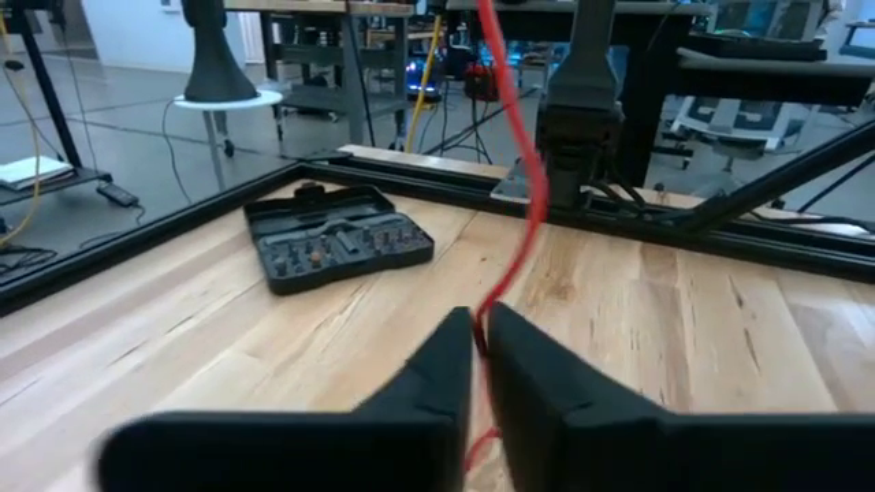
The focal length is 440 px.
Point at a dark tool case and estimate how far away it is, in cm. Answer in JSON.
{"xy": [332, 237], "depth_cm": 43.9}
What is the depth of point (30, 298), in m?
0.355
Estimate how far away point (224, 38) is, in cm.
163.5
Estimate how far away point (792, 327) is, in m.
0.360
